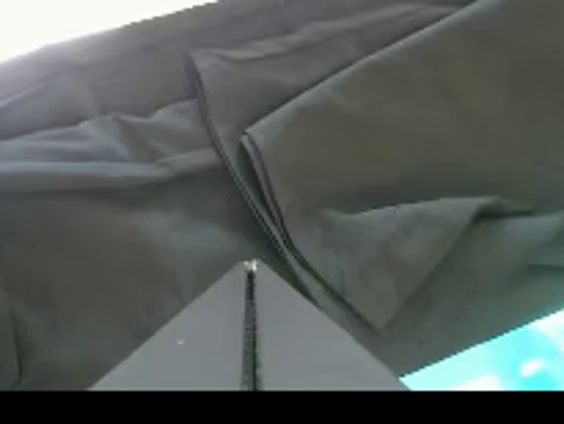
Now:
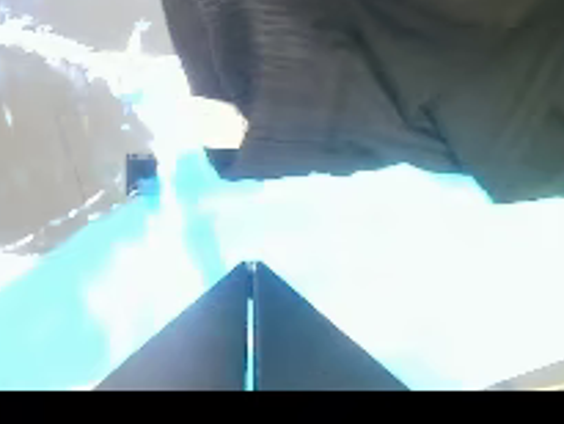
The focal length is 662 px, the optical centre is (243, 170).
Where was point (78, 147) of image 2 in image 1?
out of view
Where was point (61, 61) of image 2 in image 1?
out of view
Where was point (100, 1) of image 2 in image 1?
out of view
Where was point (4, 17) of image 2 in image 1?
out of view
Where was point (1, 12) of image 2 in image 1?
out of view
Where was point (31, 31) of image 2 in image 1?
out of view
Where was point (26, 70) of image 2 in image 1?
out of view
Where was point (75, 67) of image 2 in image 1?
out of view
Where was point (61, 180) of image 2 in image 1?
out of view
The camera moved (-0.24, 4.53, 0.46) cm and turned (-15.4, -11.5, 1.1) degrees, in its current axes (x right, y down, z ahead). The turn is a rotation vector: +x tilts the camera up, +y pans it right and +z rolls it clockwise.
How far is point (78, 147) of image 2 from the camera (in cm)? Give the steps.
Match in image 1: out of view, so can't triangulate
Depth by eye ≈ 37.2 cm
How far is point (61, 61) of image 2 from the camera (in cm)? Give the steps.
Match in image 1: out of view, so can't triangulate
Depth by eye ≈ 36.7 cm
